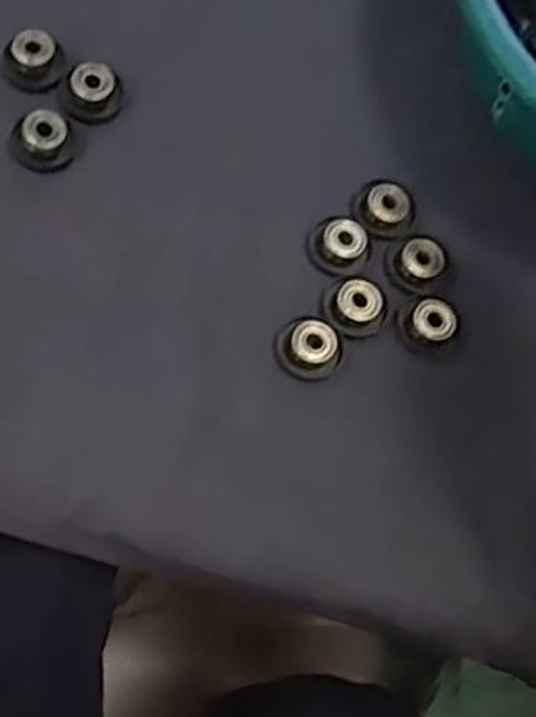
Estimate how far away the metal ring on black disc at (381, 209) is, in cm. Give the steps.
Edges: (354, 209), (415, 209)
Actual span ≈ 3.1 cm
Apparent span = 415 − 354 = 61 px
Focal length ≈ 860 px
Distance = focal length × actual span / apparent span = 860 × 3.1 / 61 = 43.7 cm
